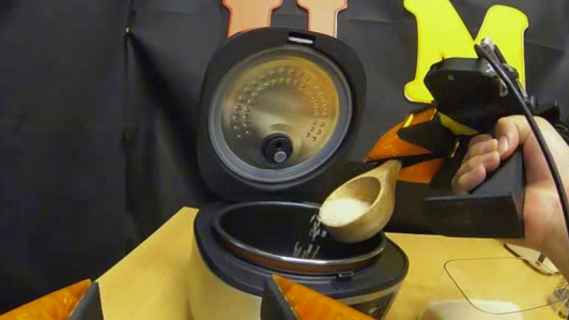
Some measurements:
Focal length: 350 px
<question>Depth to the spot at pixel column 81, row 206, please.</question>
<answer>around 75.9 centimetres</answer>
<question>If you measured from the camera, would the spot at pixel column 231, row 189 or the spot at pixel column 243, row 17 be closer?</question>
<answer>the spot at pixel column 231, row 189</answer>
<question>20 centimetres: is the spot at pixel column 393, row 305 farther than that from the camera?</question>
<answer>yes</answer>
